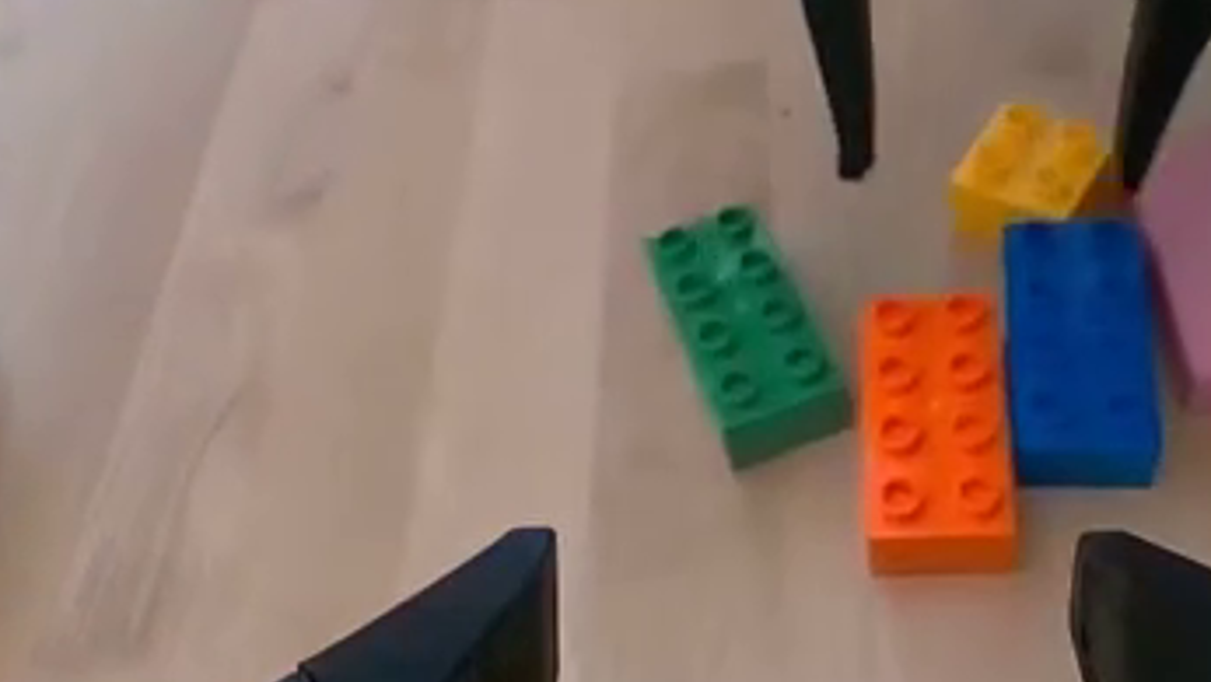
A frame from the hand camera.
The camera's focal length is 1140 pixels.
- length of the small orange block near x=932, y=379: 6 centimetres
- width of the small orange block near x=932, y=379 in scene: 3 centimetres
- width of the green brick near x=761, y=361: 3 centimetres
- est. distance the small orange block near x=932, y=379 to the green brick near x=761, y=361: 4 centimetres
